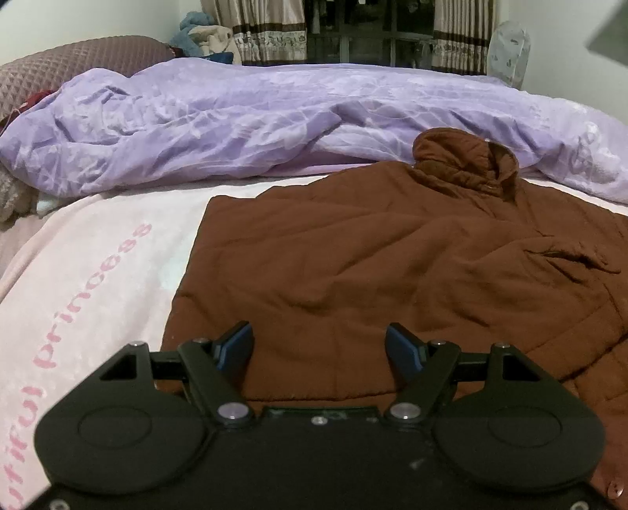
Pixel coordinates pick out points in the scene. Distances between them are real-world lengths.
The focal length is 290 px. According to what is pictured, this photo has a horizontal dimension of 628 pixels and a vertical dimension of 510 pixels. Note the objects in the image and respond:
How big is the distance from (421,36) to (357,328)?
3485 mm

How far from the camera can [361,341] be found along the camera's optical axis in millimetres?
159

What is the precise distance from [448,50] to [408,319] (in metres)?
2.486

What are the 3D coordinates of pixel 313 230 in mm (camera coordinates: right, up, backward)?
(-6, 20, -233)

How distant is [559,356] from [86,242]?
491mm

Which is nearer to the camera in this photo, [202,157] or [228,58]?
[202,157]

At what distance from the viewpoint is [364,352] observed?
0.501ft

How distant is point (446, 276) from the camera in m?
0.187

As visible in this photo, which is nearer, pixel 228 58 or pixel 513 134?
pixel 513 134

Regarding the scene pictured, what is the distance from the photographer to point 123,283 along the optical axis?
0.757 feet

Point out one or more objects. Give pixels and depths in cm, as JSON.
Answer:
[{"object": "large brown padded jacket", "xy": [353, 267], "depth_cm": 20.4}, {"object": "pink bed sheet", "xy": [98, 267], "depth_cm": 24.7}, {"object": "crumpled lilac duvet", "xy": [235, 125], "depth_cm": 38.9}]

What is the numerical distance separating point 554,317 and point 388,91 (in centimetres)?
49.8

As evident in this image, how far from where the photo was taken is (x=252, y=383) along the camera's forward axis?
13.5 centimetres

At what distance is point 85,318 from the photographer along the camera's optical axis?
19.5 centimetres

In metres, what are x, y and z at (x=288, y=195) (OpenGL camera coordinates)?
(-0.032, 0.059, -0.280)

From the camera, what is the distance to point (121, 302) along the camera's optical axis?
8.36 inches

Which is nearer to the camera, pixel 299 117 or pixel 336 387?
pixel 336 387

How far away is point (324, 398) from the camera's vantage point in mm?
132
